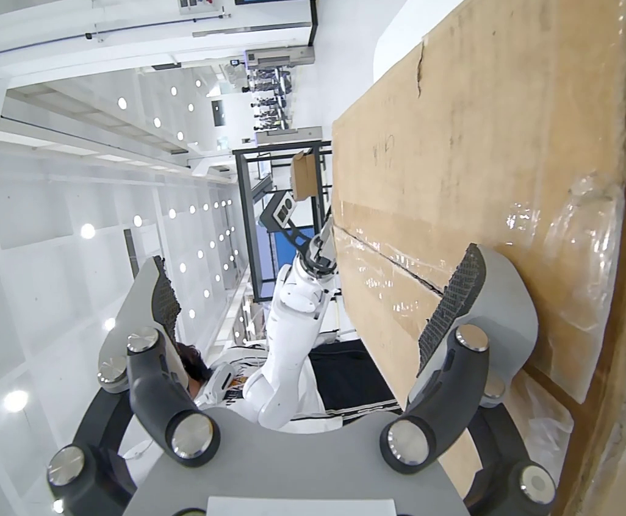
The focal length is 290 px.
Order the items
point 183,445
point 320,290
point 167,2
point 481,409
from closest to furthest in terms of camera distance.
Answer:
point 183,445, point 481,409, point 320,290, point 167,2

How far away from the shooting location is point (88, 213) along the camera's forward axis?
379.9 centimetres

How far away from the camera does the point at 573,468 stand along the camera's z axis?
0.081 meters

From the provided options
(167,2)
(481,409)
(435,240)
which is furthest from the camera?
(167,2)

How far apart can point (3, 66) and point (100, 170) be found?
172.8cm

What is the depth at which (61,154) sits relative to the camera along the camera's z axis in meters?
3.505

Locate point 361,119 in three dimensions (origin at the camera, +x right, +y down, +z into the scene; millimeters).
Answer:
(39, -117, 240)

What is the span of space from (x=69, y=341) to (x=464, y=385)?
14.727 feet

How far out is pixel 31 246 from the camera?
10.007 ft

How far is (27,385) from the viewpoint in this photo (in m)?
2.834

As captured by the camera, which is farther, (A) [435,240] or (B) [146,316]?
(A) [435,240]

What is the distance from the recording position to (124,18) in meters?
2.709

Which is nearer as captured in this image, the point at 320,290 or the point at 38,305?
the point at 320,290

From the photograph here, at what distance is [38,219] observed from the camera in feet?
10.427

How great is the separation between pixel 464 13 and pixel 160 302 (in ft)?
0.511

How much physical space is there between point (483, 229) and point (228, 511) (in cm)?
10.2

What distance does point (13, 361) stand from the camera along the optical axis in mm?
2753

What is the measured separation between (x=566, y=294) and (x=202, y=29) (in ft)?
14.014

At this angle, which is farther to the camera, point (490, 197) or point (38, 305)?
point (38, 305)

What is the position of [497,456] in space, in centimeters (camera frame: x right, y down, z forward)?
(4.4, 4.8, 7.0)

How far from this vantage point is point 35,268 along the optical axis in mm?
3073

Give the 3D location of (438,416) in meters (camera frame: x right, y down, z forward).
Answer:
(0.026, 0.033, 0.061)

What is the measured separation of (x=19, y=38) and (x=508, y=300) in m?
4.322
